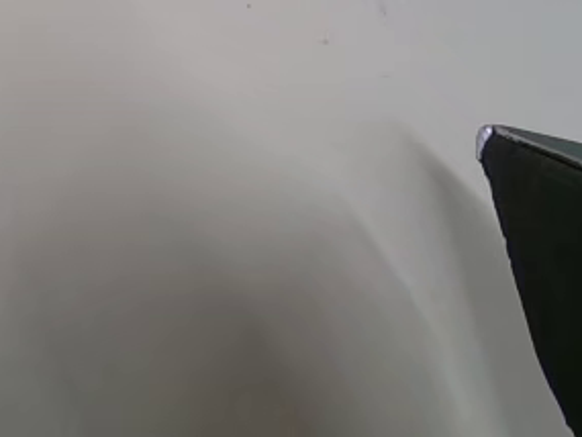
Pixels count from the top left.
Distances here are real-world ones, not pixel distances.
Question: Say how far the spot at <92, 335> is from the spot at <178, 80>. Round it. Tell me briefly.
Answer: It comes to 5cm.

Question: Tell me how far into the scene the spot at <293, 139> sits, measured from the camera. Round it. Tell me briefly.
Answer: Its depth is about 14cm.

Question: Tell me the distance from the viewpoint to the spot at <548, 393>. Round it. Tell me briefly.
Answer: 12cm from the camera.

Question: Tell me the distance from the viewpoint to the spot at <92, 335>. Round it. Tell me briefly.
Answer: Maybe 11cm.

Question: what is distance of the spot at <237, 389> to the camera
Round it. Tell me briefly.
Answer: I'd say 11cm.

